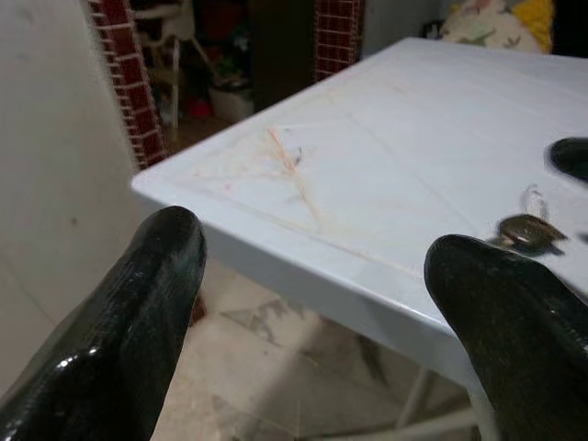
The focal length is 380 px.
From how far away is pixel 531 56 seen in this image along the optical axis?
830 millimetres

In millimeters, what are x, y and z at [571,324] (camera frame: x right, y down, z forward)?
(45, 17, 60)

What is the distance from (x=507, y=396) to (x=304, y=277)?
188 mm

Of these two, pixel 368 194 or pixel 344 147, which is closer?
pixel 368 194

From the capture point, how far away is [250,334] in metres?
1.014

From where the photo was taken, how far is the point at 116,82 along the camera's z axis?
673 millimetres

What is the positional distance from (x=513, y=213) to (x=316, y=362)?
0.752m

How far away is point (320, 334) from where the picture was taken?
39.51 inches

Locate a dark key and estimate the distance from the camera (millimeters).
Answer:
(527, 231), 261 millimeters

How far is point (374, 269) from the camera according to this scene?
0.247 meters

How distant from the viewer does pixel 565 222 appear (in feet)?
0.936

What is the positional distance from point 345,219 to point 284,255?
6.4 centimetres

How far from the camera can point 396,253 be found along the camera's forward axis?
26.1 cm

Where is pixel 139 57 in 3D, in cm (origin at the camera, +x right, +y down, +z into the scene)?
(-28.9, -29.8, 68.6)

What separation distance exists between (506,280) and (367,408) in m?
0.890

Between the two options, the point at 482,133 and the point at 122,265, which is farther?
the point at 482,133

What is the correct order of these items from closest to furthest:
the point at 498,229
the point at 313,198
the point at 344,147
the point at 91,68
the point at 498,229, the point at 313,198, the point at 344,147, the point at 91,68

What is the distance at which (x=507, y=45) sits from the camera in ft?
3.698
